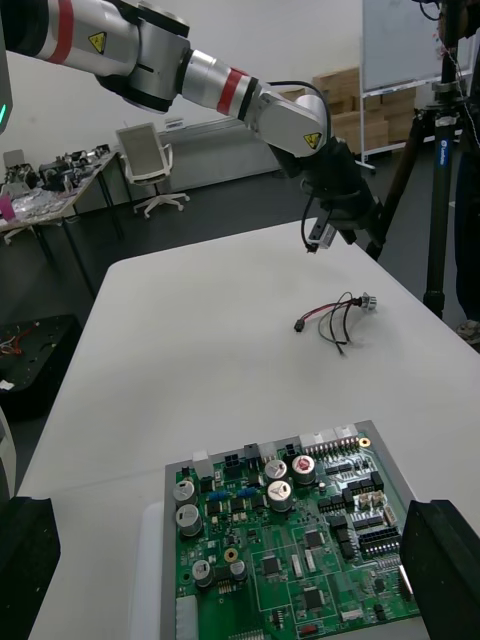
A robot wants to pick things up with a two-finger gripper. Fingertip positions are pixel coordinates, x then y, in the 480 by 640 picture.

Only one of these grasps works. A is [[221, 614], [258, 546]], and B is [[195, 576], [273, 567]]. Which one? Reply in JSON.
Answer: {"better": "A", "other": "blocked"}

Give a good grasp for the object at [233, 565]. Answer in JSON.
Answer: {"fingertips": [[237, 596], [238, 550]]}

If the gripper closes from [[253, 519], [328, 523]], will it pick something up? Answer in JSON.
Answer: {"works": false, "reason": "slips"}

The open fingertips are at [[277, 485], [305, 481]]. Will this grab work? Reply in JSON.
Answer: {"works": false, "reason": "too_narrow"}

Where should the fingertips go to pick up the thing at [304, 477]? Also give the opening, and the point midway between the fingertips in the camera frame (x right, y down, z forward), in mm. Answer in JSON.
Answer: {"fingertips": [[253, 492], [330, 480]], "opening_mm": 62, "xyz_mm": [45, 130, 308]}

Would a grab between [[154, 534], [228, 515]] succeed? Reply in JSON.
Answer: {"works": true}

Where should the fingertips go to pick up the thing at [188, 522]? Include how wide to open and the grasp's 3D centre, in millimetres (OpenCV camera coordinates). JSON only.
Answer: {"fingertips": [[157, 535], [224, 512]], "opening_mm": 53, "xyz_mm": [-33, 155, 298]}

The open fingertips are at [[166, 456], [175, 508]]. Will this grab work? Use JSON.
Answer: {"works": false, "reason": "misses"}

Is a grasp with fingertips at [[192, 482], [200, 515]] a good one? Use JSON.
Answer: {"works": false, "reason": "misses"}

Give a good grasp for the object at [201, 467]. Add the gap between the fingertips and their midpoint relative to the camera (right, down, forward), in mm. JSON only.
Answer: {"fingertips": [[200, 445], [213, 495]], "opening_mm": 53, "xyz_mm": [-24, 126, 335]}

